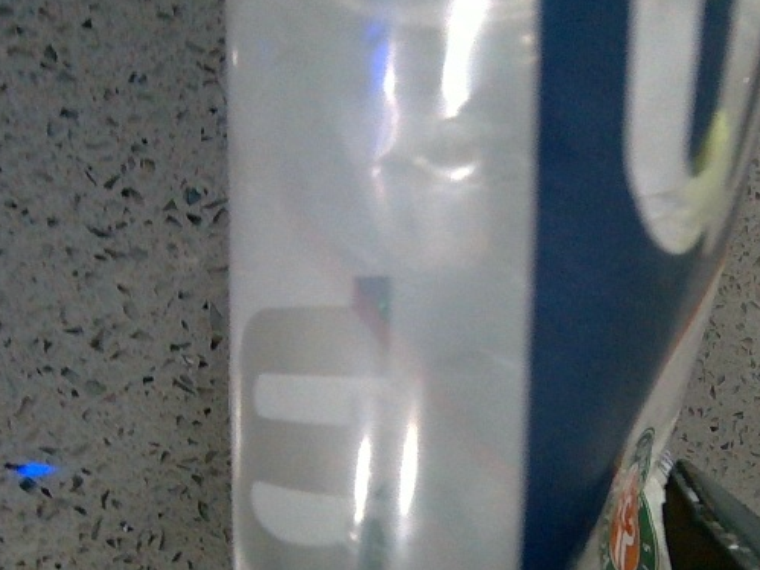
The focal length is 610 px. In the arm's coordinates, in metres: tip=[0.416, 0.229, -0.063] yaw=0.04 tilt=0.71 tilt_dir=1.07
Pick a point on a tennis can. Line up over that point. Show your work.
Tennis can: at (428, 317)
Spot straight below the gripper: (443, 456)
Gap right in the picture ≈ -0.026 m
Gap up in the picture ≈ 0.021 m
Picture right, in the arm's axes = (cos(yaw), sin(yaw)) = (cos(0.04), sin(0.04)) = (0.999, 0.040)
Picture up, in the arm's axes = (-sin(yaw), cos(yaw)) = (-0.040, 0.999)
Move = gap right * picture right + gap up * picture up = -0.026 * (0.999, 0.040) + 0.021 * (-0.040, 0.999) = (-0.027, 0.020) m
New position = tip + move = (0.416, 0.229) + (-0.027, 0.020) = (0.389, 0.249) m
Distance to move = sqrt((-0.027)^2 + 0.020^2) = 0.034 m
Lined up before the move (within 0.02 m)? 0.034 >= 0.02, so no
